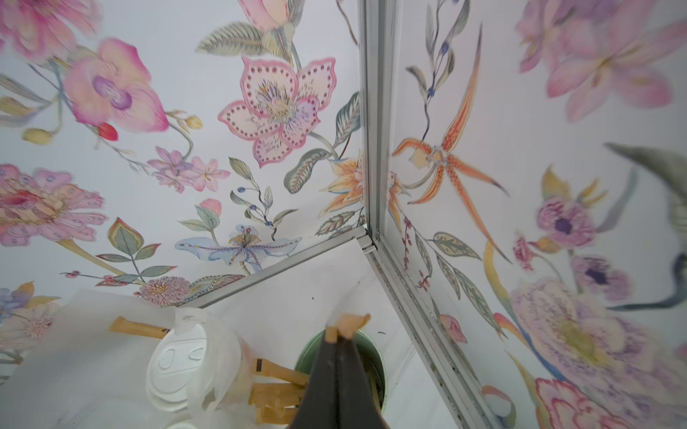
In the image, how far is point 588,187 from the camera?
0.534ft

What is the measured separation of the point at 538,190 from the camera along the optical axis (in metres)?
0.196

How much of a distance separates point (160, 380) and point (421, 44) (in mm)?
445

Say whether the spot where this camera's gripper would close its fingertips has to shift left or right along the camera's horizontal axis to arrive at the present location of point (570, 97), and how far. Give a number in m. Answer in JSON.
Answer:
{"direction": "right", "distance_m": 0.151}

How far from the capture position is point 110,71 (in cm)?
25.0

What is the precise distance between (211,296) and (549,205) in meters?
0.577

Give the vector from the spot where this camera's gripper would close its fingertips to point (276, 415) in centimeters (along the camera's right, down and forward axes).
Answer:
(-5.6, 13.2, 12.8)

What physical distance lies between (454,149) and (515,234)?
0.331ft

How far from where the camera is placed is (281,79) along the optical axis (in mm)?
316

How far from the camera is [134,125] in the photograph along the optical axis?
0.291 meters

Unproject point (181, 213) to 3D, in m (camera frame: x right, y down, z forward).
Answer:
(-0.256, 0.012, 0.399)

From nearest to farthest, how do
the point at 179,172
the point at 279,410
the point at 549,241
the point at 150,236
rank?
the point at 549,241
the point at 279,410
the point at 179,172
the point at 150,236

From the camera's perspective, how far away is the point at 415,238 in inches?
17.04

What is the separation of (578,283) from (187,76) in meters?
0.424

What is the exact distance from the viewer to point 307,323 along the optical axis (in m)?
0.448

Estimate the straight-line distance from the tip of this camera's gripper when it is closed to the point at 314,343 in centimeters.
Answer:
23.9

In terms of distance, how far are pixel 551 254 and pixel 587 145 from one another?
0.090m

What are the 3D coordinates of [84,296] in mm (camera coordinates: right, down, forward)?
(-246, 84, 236)

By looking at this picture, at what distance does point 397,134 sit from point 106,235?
47.8 cm

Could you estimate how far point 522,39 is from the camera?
169mm

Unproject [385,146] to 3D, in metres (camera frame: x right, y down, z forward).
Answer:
(0.086, -0.095, 0.411)

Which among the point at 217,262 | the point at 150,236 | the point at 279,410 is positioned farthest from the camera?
the point at 217,262

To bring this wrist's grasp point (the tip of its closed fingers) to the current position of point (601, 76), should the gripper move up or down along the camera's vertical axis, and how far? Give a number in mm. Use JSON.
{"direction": "up", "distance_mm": 120}

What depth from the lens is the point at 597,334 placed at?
0.193 metres

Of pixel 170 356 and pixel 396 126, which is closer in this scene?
pixel 170 356

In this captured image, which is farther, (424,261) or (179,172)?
(424,261)

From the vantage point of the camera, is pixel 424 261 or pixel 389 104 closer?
pixel 389 104
